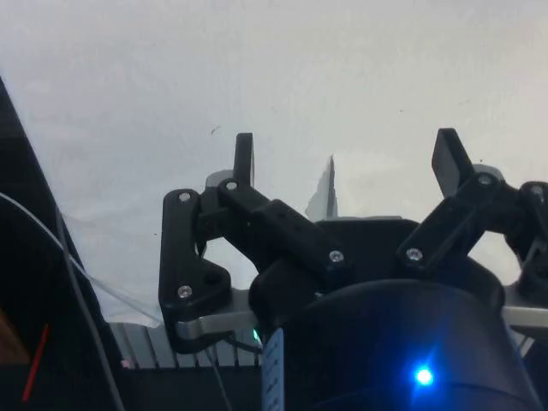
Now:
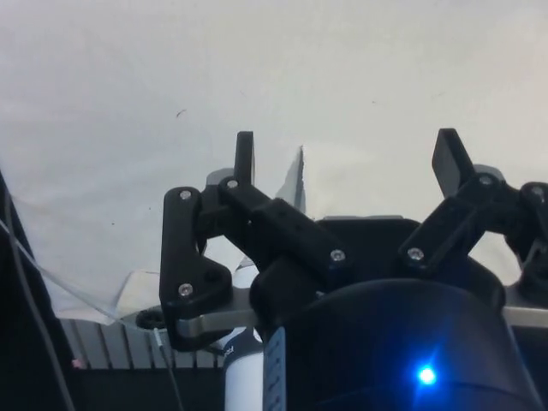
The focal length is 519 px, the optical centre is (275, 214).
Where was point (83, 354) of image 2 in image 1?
[131, 354]
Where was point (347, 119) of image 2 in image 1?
[375, 128]
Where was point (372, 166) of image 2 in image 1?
[401, 172]
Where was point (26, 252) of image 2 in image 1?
[77, 264]
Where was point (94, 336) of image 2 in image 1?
[141, 337]
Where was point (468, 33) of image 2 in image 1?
[492, 41]
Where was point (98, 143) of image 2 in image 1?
[139, 161]
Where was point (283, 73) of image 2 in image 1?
[311, 88]
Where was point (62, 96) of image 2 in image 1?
[105, 120]
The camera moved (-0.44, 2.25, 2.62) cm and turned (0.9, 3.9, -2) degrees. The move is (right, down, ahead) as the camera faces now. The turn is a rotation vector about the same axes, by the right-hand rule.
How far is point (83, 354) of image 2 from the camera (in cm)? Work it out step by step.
In image 1: (131, 354)
Lens distortion: small
Corrected for the turn = (131, 354) rotated by (-0.9, -3.9, 2) degrees = (86, 360)
Parallax in y = 360 − 354 = 6 px, too small to triangulate
Depth ≈ 104.6 cm
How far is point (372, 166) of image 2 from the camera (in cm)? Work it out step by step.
In image 1: (401, 172)
Lens distortion: small
Corrected for the turn = (401, 172) rotated by (-0.9, -3.9, 2) degrees = (365, 184)
Parallax in y = 184 − 166 = 18 px
Pixels from centre = 184 − 214 = -30 px
Depth = (focal length × move down − pixels from centre × move ahead) ÷ parallax = (519 × 2.25 − (-30) × 2.62) ÷ 18 = (1167.75 − (-78.6)) ÷ 18 = 1246.35 ÷ 18 = 69.2 cm
